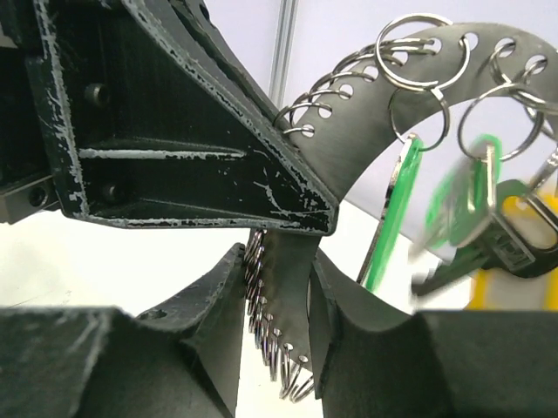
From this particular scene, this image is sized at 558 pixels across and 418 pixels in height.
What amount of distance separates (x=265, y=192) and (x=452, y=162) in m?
0.627

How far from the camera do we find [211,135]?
101mm

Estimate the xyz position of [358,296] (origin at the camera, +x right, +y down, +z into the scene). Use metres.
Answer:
(0.021, 0.022, 0.089)

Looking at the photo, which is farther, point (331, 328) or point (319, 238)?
point (319, 238)

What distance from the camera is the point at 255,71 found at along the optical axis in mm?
838

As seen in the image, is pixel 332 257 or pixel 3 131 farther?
pixel 332 257

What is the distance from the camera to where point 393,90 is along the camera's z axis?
9.5cm

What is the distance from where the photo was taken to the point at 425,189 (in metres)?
0.686

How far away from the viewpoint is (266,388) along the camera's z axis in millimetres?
398

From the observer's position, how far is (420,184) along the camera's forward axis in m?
0.688

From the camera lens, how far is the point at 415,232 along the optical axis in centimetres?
72.1

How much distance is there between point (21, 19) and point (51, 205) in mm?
51

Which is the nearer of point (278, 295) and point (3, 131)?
point (3, 131)

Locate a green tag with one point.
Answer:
(471,210)

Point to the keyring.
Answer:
(366, 131)

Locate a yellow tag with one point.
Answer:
(507,291)

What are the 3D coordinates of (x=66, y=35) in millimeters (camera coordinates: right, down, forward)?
(-53, -44, 84)

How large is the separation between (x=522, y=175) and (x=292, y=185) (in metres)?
0.606

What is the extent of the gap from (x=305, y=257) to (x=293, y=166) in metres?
0.037

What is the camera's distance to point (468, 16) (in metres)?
0.551
